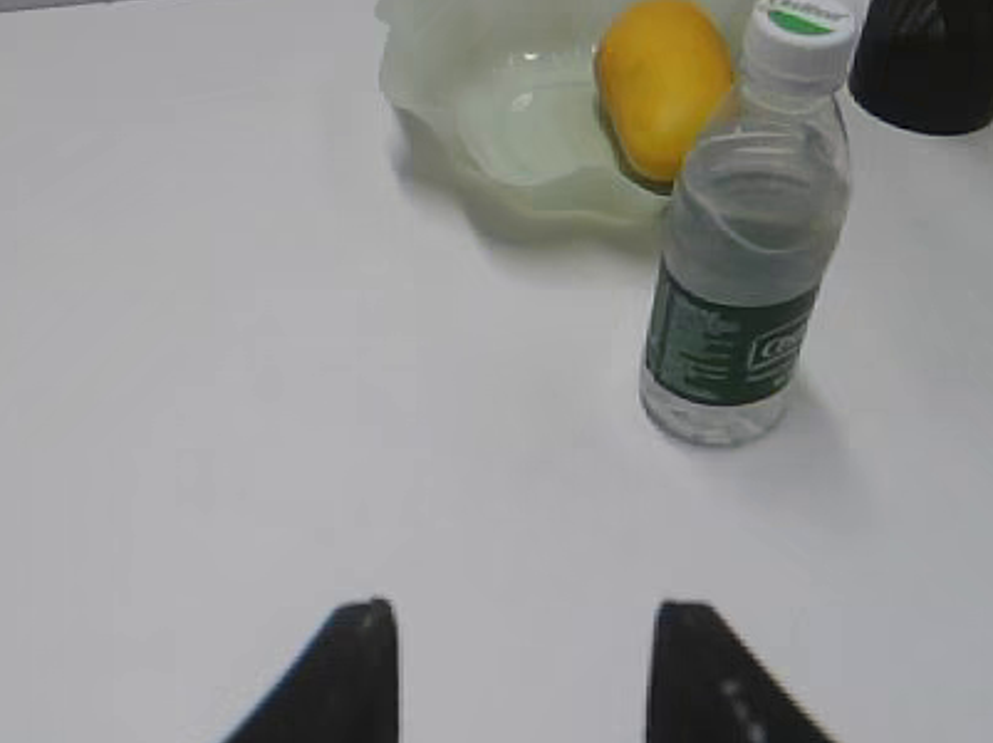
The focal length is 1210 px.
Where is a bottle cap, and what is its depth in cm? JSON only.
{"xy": [798, 43], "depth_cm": 35.3}
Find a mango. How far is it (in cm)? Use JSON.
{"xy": [659, 63], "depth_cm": 55.8}
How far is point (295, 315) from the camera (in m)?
0.51
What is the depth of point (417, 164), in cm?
57.9
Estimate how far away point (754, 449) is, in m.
0.46
